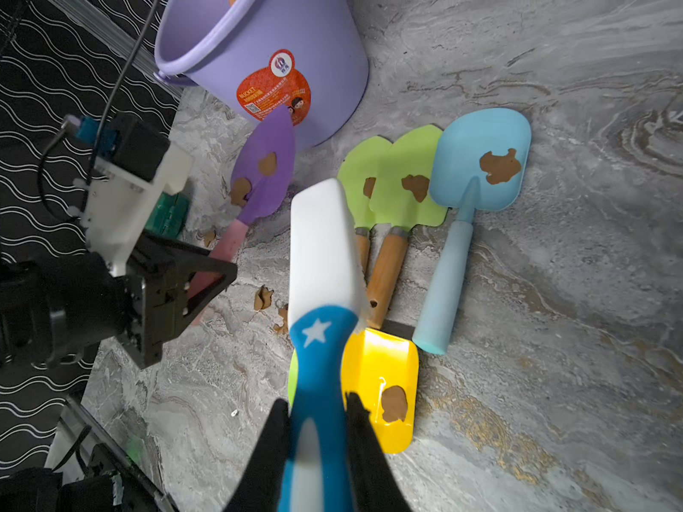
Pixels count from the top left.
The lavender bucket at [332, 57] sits 295 mm from the camera.
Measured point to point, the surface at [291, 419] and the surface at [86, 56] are 854 mm apart.
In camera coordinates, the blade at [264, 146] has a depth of 283 mm.
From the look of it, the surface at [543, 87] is 261 mm from the camera.
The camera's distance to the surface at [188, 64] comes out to 235 mm.
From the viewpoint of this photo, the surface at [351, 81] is 331 mm away.
